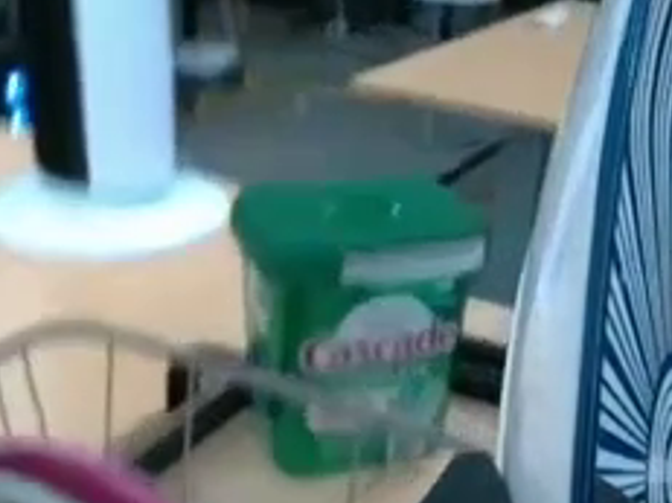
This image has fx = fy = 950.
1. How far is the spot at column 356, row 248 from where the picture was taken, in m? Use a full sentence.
The spot at column 356, row 248 appears at a camera distance of 0.631 metres.
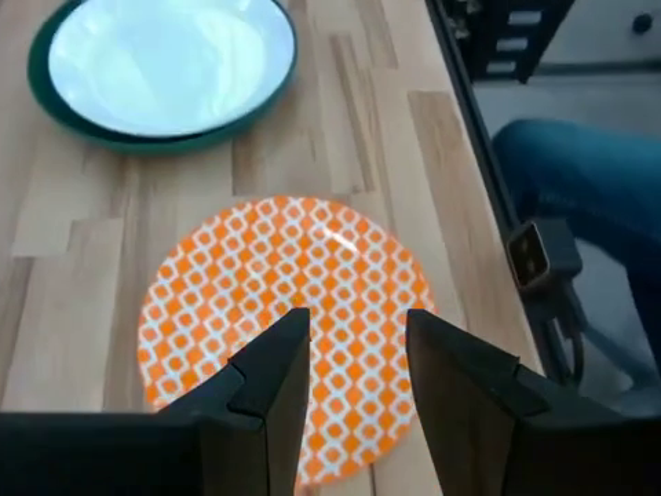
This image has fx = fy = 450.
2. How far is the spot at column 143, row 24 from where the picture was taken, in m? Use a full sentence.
The spot at column 143, row 24 appears at a camera distance of 0.457 metres.
